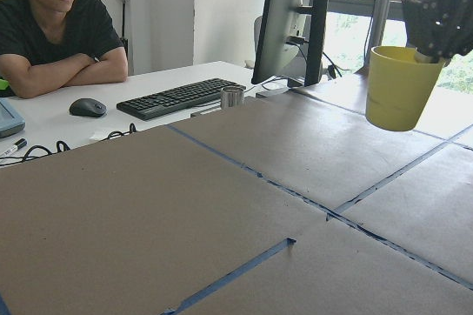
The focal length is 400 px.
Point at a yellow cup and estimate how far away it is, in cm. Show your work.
Pixel: (402, 83)
Endpoints: (398, 130), (407, 48)
Size in pixels = √((407 − 398)² + (130 − 48)²) = 82 px
True size ≈ 11.5 cm
Depth = focal length × true size / size in pixels = 400 × 11.5 / 82 = 56.1 cm
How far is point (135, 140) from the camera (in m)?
0.756
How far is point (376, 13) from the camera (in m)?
1.175
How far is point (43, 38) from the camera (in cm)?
131.5
